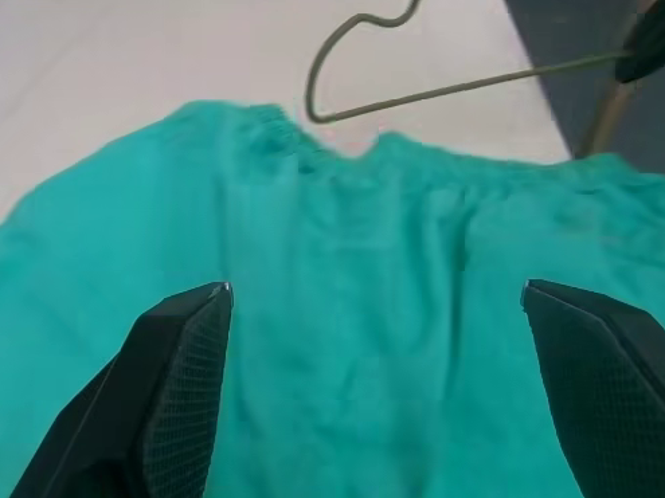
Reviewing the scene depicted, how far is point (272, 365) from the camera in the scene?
18.9 centimetres

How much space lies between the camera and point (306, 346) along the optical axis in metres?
0.196

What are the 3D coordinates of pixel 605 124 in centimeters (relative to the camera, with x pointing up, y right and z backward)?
(17.3, 37.7, -72.0)

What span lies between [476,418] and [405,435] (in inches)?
1.11

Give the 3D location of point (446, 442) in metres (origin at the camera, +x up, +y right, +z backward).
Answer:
(-0.066, 0.039, -0.178)

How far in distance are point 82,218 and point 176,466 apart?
0.205 metres

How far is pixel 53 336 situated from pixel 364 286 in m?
0.125

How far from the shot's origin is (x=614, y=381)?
0.072 meters

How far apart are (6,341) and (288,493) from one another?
12.9cm

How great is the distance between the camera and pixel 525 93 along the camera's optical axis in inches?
14.85

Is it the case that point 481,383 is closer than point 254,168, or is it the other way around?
point 481,383

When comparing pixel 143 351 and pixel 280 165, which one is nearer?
pixel 143 351

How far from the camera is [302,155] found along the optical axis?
0.289 metres

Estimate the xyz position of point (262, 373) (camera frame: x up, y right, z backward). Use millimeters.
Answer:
(-44, -24, -187)

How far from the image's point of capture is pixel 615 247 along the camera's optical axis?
24.5 centimetres

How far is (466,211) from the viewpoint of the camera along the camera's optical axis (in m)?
0.261

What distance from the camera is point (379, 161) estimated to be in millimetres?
280

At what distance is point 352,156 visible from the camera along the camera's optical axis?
0.321 m

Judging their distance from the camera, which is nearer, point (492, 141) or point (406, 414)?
point (406, 414)

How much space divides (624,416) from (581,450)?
13 millimetres

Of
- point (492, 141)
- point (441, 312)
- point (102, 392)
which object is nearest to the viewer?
point (102, 392)

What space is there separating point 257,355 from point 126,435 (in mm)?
132

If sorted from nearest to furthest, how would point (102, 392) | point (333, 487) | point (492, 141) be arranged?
1. point (102, 392)
2. point (333, 487)
3. point (492, 141)
